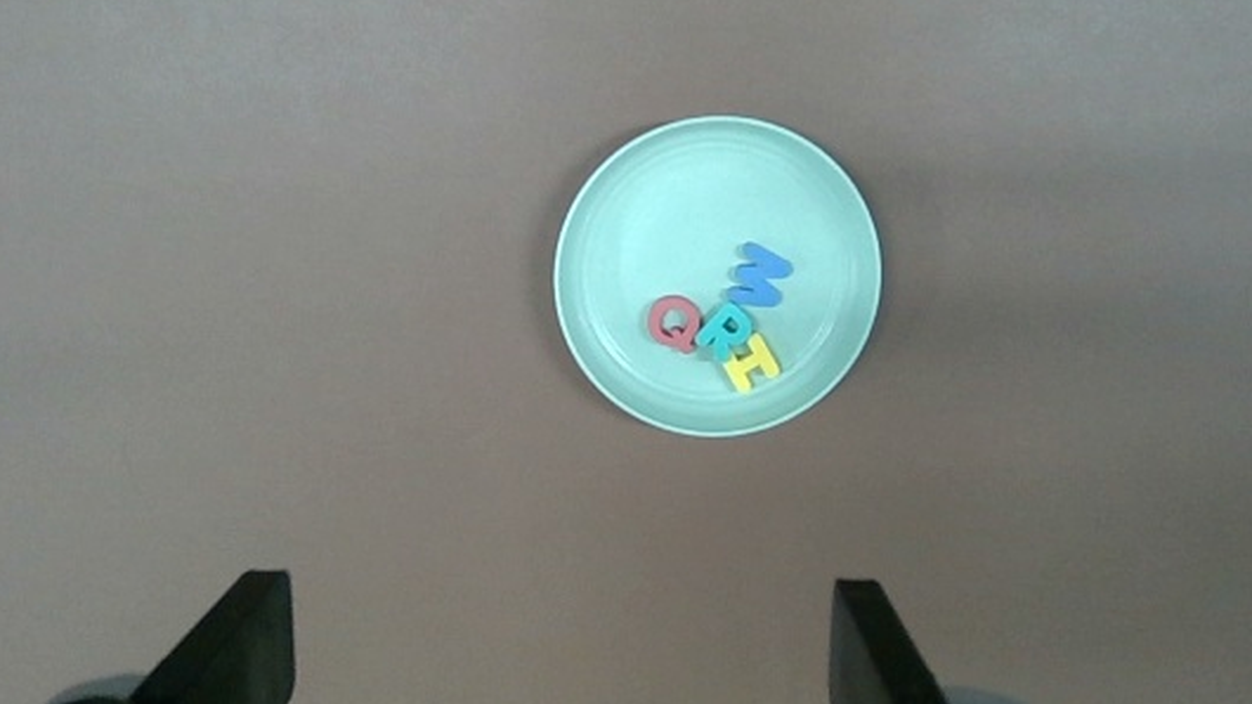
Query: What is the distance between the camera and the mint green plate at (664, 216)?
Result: 57.3 centimeters.
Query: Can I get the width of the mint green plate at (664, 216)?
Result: 19.9 centimeters.
